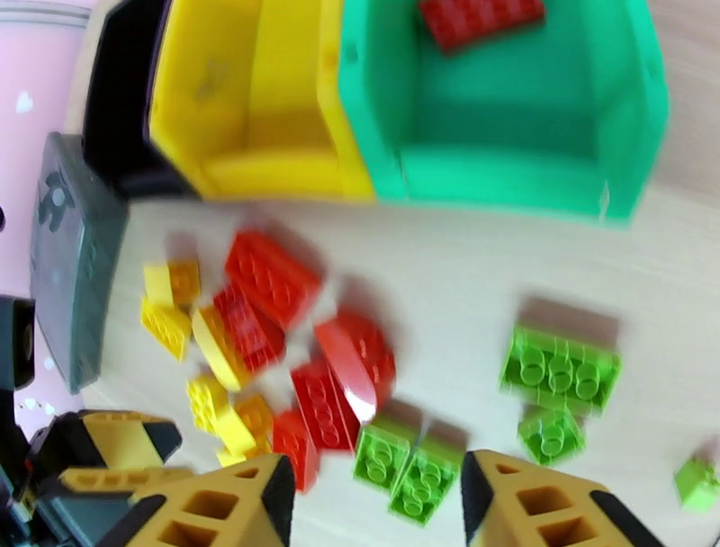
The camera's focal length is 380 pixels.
The camera depth at the green bin at column 504, row 171 is 14 centimeters.
The estimated depth of the spot at pixel column 133, row 181 from the camera is 24 centimeters.
The camera sees the spot at pixel column 399, row 312 at a depth of 22 centimeters.
A straight line from the spot at pixel column 133, row 181 to the green bin at column 504, row 171 would be 26 centimeters long.
Relative to the camera, the spot at pixel column 325, row 257 sits at a depth of 23 centimeters.
